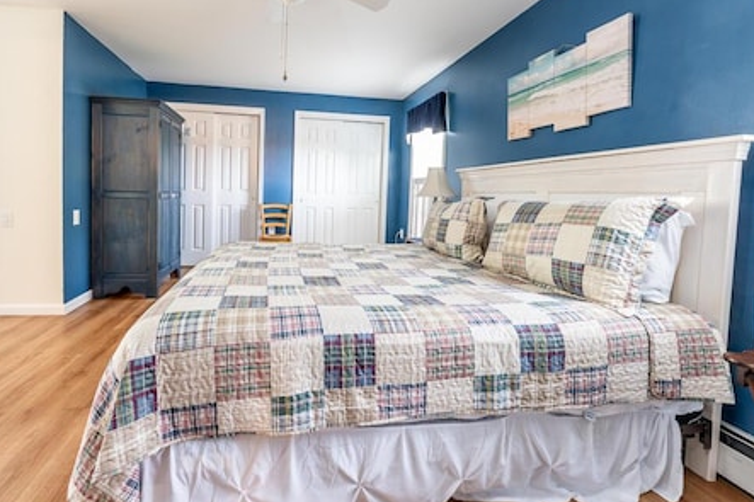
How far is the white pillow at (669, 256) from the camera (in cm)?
160.5
